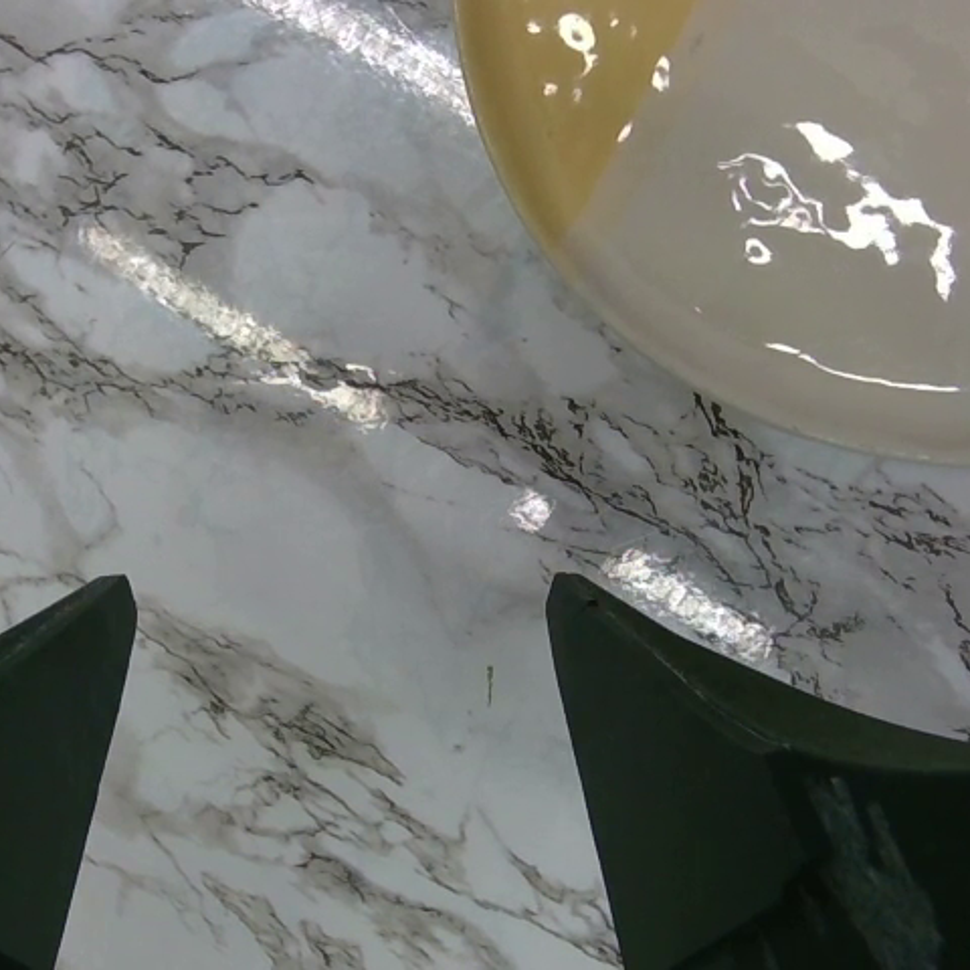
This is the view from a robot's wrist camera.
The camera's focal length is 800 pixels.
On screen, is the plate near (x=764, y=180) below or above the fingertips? Above.
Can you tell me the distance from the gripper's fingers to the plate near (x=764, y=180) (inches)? ~5.0 inches.
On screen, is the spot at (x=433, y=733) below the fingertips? Yes.
